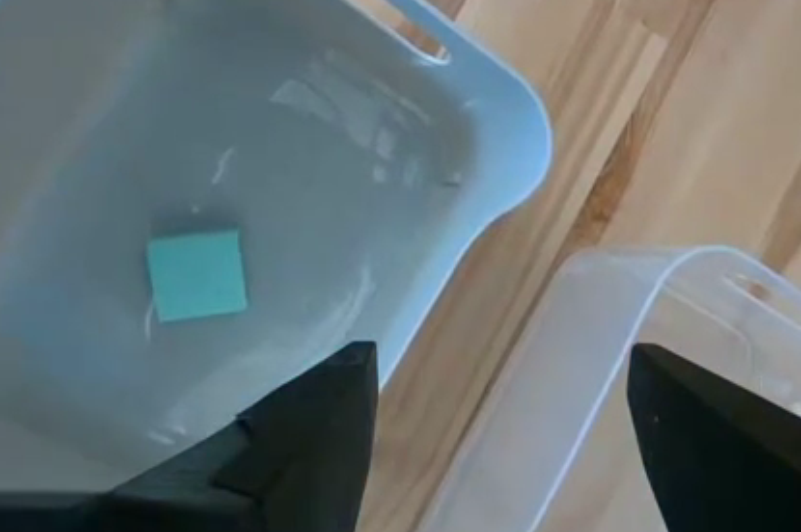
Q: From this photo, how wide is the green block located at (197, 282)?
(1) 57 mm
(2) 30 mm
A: (2) 30 mm
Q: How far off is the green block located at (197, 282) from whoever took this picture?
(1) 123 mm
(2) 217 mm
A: (2) 217 mm
